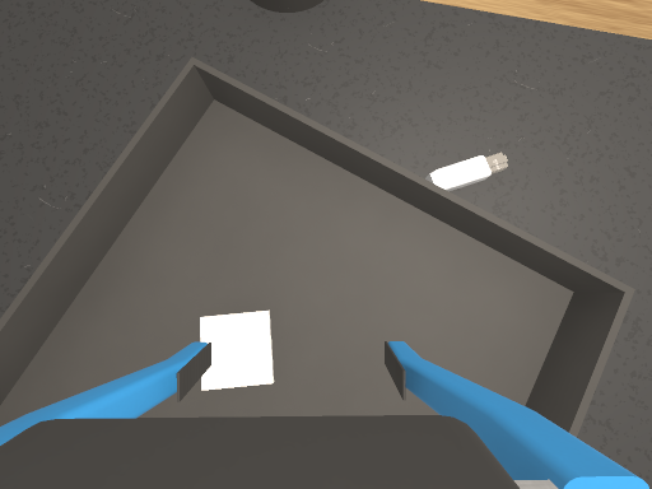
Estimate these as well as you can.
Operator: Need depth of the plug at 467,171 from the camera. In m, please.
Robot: The depth is 0.199 meters.
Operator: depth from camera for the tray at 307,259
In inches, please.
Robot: It's 7.9 inches away.
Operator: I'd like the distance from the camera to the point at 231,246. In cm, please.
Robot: Looks like 20.1 centimeters.
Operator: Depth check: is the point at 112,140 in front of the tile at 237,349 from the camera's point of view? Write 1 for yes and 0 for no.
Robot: 0
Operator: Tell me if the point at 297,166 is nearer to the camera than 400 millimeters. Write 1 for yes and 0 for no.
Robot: 1
